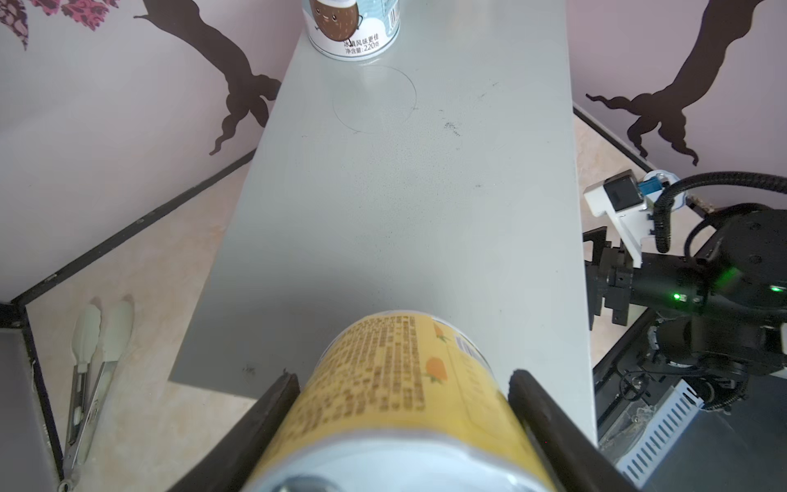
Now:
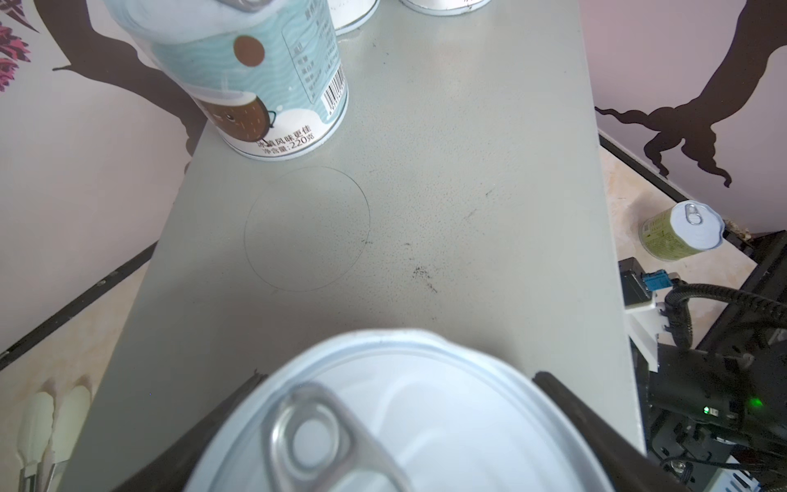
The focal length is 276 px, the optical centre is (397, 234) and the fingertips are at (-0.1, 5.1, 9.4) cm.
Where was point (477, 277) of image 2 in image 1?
[485, 129]
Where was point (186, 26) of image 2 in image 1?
out of view
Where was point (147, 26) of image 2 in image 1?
out of view
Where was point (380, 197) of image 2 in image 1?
[423, 85]
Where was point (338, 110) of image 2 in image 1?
[395, 30]
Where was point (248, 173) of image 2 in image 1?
[334, 68]
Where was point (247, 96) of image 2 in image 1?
[350, 1]
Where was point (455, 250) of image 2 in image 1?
[471, 114]
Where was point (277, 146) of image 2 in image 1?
[356, 47]
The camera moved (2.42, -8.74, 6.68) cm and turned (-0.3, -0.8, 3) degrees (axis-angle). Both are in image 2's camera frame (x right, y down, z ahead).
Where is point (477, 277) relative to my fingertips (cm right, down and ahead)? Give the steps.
Match in image 1: (485, 129)
Lens distortion: small, but non-square pixels can throw off triangulation
Estimated depth: about 11.8 cm
Right of the camera = (x - centre x) * depth / focal length = (477 - 397) * 11.8 / 276 = 3.4 cm
Down from the camera = (y - centre y) * depth / focal length = (277 - 234) * 11.8 / 276 = 1.8 cm
Offset = (right, down, depth) - fingertips = (3.4, 1.8, 11.8) - (-0.1, 5.1, 9.4) = (3.5, -3.3, 2.4) cm
Between the fingers? no
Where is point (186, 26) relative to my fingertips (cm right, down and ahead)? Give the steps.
Match in image 1: out of view, so can't triangulate
Estimated depth: about 8.9 cm
Right of the camera: about -6.9 cm
Down from the camera: about -6.3 cm
Offset = (right, down, depth) - fingertips = (-6.9, -6.3, 8.9) - (-0.1, 5.1, 9.4) = (-6.8, -11.4, -0.5) cm
Between the fingers? no
